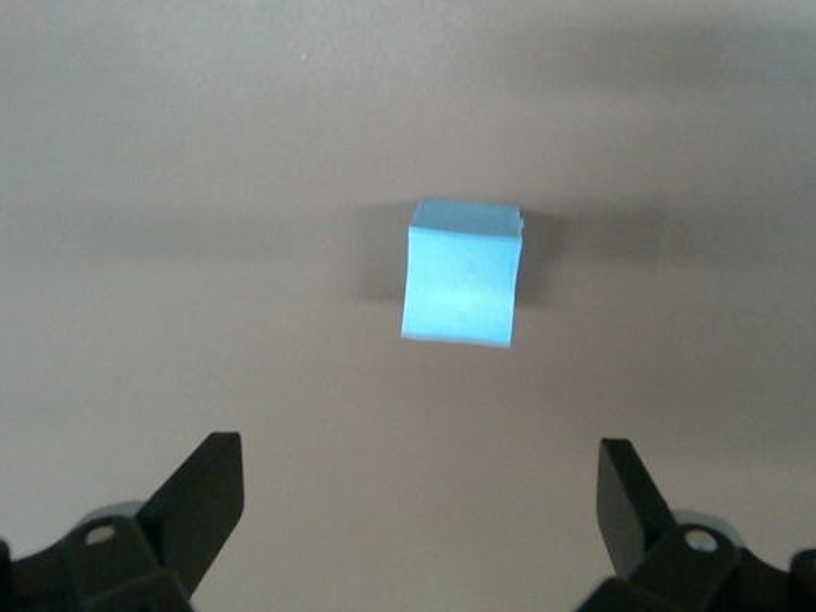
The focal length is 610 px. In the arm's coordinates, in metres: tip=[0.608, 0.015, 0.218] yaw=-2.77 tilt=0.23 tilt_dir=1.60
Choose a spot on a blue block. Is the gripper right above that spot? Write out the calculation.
Blue block: at (462, 278)
Where the gripper would land: (462, 273)
Gap right in the picture ≈ 0.001 m
Gap up in the picture ≈ -0.004 m
Picture right, in the arm's axes = (cos(yaw), sin(yaw)) = (cos(-2.77), sin(-2.77)) = (-0.932, -0.363)
Picture up, in the arm's axes = (-sin(yaw), cos(yaw)) = (0.363, -0.932)
Move = gap right × picture right + gap up × picture up = 0.001 × (-0.932, -0.363) + (-0.004) × (0.363, -0.932) = (-0.002, 0.003) m
Target = tip + move = (0.608, 0.015) + (-0.002, 0.003) = (0.606, 0.018) m
Distance to move = √((-0.002)² + 0.003²) = 0.004 m
Lined up (within 0.02 m)? 0.004 < 0.02, so yes
